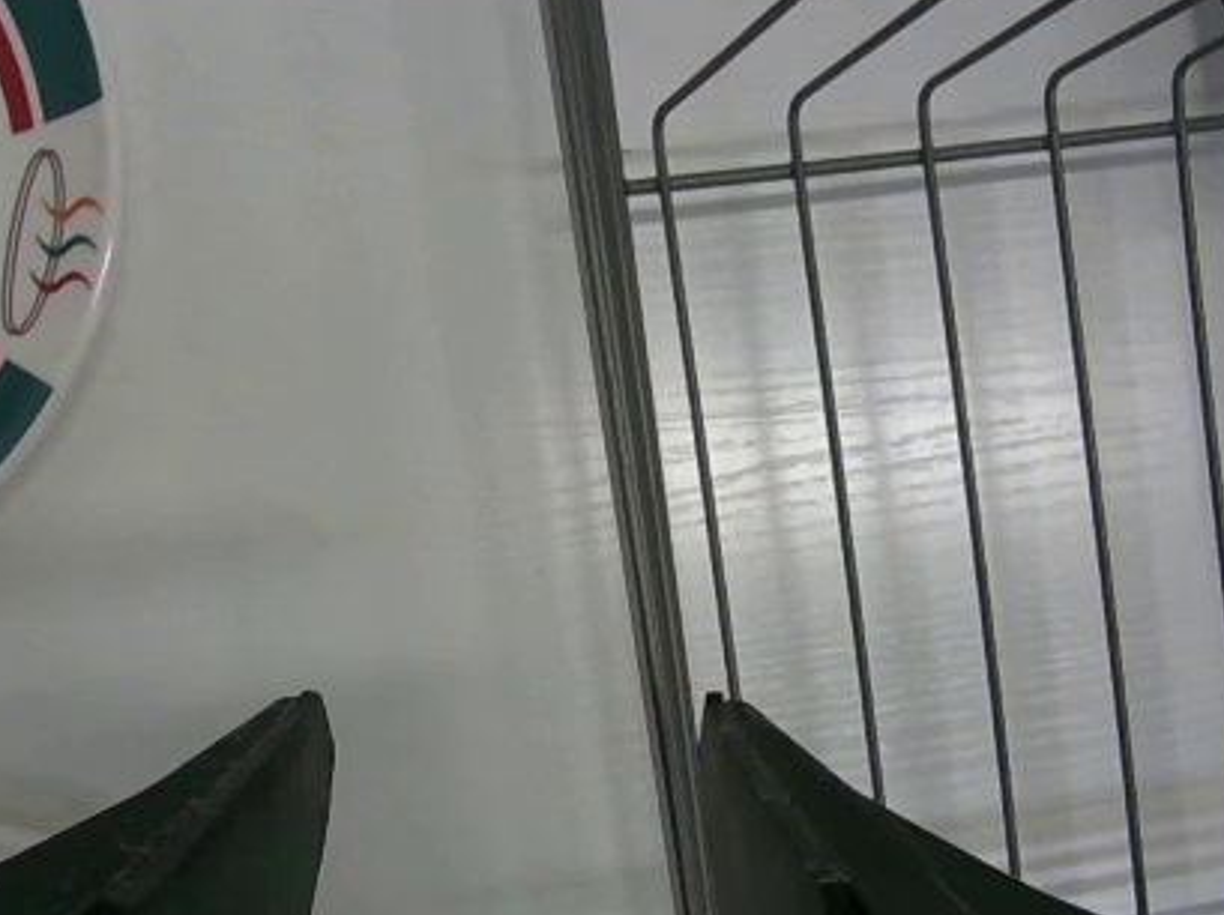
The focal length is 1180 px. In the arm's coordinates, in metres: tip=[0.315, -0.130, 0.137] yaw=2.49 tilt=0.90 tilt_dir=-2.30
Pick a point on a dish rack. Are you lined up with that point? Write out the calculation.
Dish rack: pixel (1132, 527)
Where the gripper would land if lowered vertically: (478, 672)
Error right in the image: about 0.165 m
Error up in the image: about 0.033 m
Image right, in the arm's axes = (cos(yaw), sin(yaw)) = (cos(2.49), sin(2.49)) = (-0.795, 0.606)
Image up, in the arm's axes = (-sin(yaw), cos(yaw)) = (-0.606, -0.795)
Move = error right * image right + error up * image up = 0.165 * (-0.795, 0.606) + 0.033 * (-0.606, -0.795) = (-0.151, 0.074) m
New position = tip + move = (0.315, -0.130) + (-0.151, 0.074) = (0.164, -0.056) m
Length of the move = sqrt((-0.151)^2 + 0.074^2) = 0.168 m
Lined up (within 0.02 m)? 0.168 >= 0.02, so no
